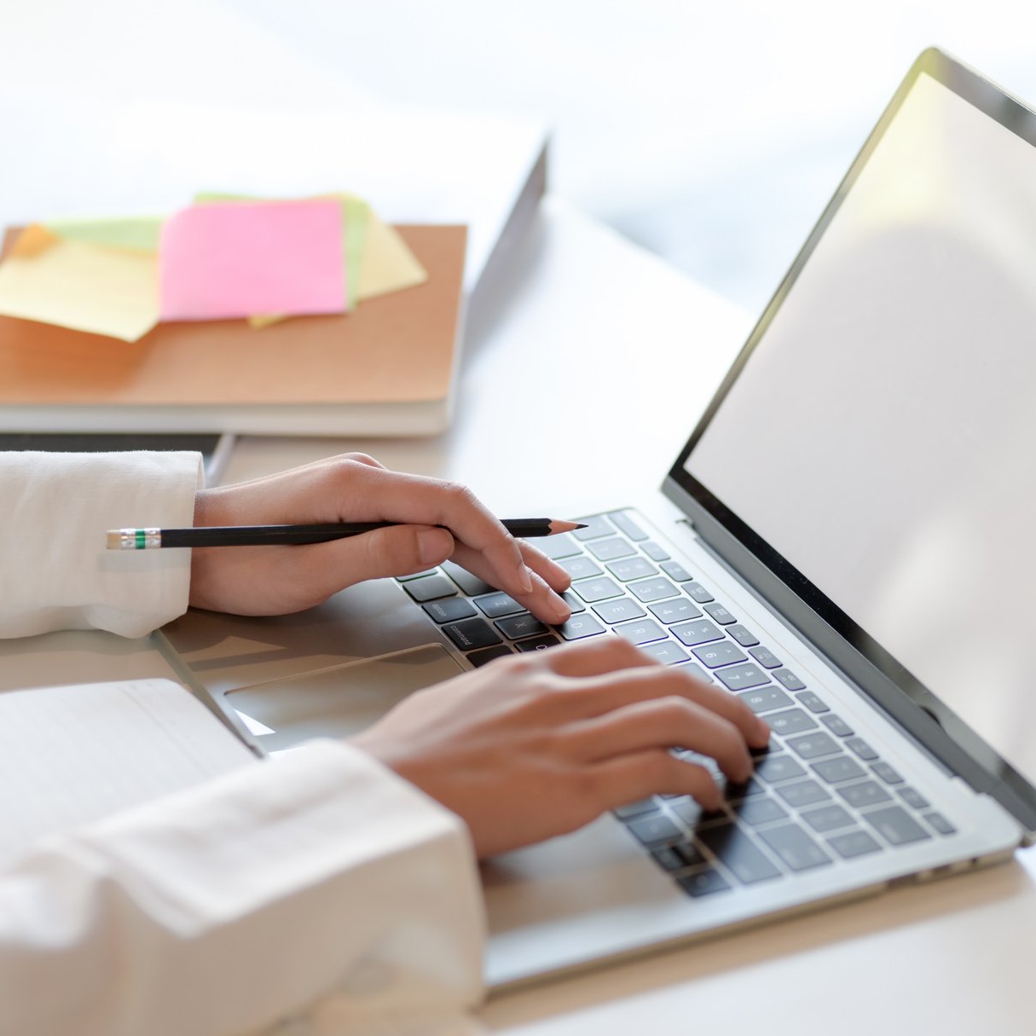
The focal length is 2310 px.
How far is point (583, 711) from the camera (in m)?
0.74
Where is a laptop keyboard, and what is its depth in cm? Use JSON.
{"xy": [714, 645], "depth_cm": 83.3}
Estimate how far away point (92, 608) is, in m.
0.83
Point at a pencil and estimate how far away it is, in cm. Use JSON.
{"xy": [295, 533], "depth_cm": 83.4}
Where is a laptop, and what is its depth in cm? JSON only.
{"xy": [875, 539], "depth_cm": 82.3}
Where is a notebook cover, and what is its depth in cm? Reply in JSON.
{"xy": [240, 350], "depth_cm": 99.8}
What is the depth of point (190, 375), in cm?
97.9
